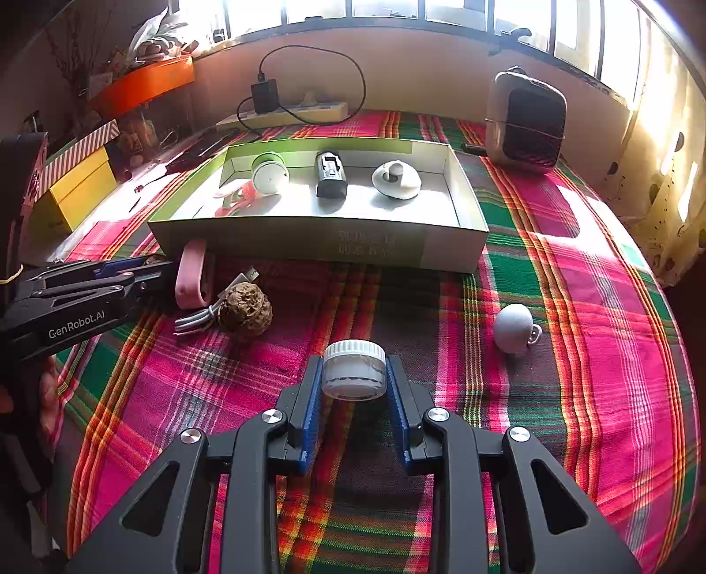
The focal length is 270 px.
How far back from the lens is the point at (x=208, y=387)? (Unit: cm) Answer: 12.2 cm.
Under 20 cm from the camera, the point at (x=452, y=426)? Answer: Yes.
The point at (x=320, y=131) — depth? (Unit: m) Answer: 0.359 m.
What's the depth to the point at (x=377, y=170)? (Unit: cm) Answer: 21.9 cm.
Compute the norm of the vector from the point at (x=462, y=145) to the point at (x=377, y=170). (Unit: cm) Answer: 20.6 cm.
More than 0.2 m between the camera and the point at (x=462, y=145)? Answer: Yes.
